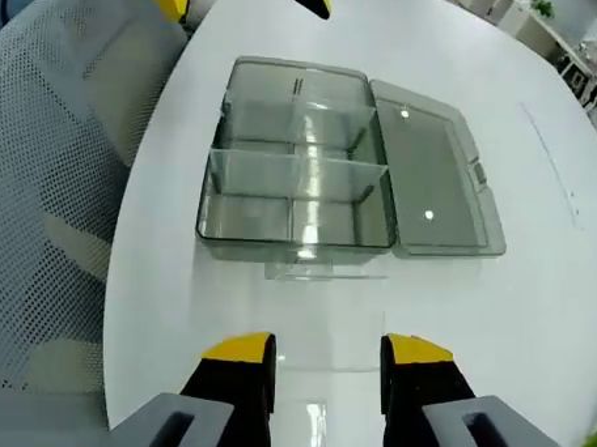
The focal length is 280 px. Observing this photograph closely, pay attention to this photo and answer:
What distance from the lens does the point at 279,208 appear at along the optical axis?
0.668 ft

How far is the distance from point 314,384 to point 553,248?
1.067 ft

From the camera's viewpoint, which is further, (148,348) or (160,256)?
(160,256)

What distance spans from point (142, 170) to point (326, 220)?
0.156m

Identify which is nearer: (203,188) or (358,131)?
(203,188)

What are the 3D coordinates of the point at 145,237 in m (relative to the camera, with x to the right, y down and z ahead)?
(-0.112, 0.011, 0.181)

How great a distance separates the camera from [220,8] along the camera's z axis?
31.8 centimetres

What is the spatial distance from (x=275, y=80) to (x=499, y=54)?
2.046ft

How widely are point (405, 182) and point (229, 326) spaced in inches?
6.45

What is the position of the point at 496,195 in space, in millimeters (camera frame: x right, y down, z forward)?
(218, -30, 249)

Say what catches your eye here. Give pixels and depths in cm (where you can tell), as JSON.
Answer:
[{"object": "mesh chair", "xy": [28, 221]}, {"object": "box", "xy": [255, 215], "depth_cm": 19.9}]

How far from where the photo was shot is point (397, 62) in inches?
12.35

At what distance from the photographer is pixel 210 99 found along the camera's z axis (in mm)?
238

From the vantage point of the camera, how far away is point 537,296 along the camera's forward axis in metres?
0.208

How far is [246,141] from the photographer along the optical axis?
22.2 centimetres

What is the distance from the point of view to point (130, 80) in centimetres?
22.2

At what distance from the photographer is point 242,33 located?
0.955 feet

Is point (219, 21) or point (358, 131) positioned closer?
point (358, 131)
